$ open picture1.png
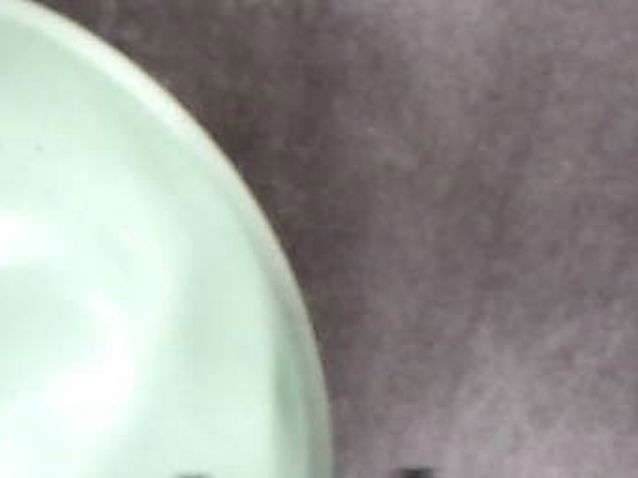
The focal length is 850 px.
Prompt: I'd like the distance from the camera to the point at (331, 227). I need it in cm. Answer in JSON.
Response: {"answer_cm": 16}

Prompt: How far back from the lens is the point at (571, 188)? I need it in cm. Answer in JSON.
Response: {"answer_cm": 16}

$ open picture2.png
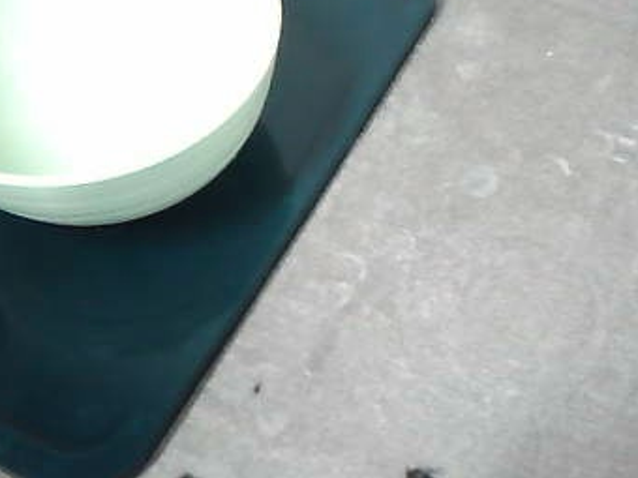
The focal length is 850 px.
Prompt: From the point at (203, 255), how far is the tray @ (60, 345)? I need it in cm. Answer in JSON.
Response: {"answer_cm": 6}

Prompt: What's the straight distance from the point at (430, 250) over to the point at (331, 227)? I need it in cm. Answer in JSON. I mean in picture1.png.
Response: {"answer_cm": 2}

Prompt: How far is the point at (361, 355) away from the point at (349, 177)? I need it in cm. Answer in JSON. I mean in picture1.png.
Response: {"answer_cm": 3}

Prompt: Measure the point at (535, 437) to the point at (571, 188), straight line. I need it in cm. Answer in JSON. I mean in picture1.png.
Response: {"answer_cm": 5}

